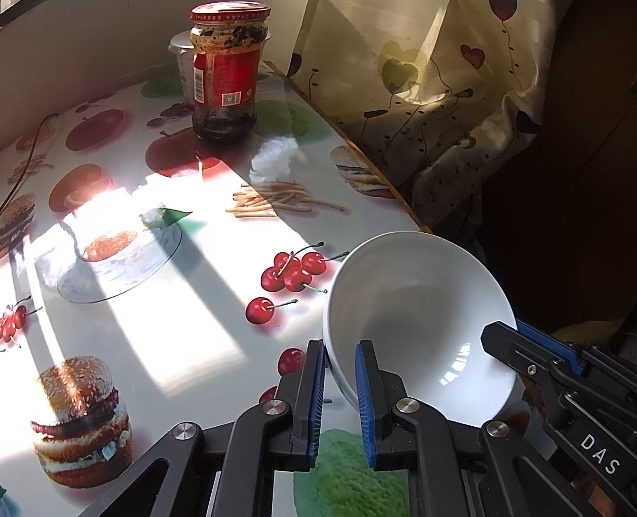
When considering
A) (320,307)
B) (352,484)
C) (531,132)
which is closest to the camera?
(352,484)

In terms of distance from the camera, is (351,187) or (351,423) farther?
(351,187)

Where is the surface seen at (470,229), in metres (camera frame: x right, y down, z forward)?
(0.331, -0.067, 0.579)

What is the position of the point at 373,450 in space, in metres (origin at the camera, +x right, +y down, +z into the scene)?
(0.014, 0.050, 0.063)

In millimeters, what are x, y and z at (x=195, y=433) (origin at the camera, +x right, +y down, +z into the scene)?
(-35, 48, 66)

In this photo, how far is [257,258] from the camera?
0.20 meters

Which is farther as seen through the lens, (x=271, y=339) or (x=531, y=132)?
(x=531, y=132)

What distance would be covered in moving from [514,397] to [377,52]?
418mm

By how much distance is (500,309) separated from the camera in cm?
14.6

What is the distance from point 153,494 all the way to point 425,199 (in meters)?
0.47

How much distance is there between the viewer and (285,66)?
399 millimetres

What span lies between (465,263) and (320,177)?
0.15 metres

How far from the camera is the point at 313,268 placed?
0.20 meters

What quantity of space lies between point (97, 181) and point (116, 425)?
0.21 m

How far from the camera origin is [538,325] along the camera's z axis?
29.17 inches

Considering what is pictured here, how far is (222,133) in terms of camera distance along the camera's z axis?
25.0 cm

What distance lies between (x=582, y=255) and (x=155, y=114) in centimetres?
97.9

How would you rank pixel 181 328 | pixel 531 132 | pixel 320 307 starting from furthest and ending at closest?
pixel 531 132
pixel 320 307
pixel 181 328

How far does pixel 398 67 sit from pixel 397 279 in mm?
311

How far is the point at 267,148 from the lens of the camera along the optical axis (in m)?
0.27

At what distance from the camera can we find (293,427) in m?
0.07

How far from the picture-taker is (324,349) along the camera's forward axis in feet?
0.39

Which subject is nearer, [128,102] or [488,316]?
[488,316]
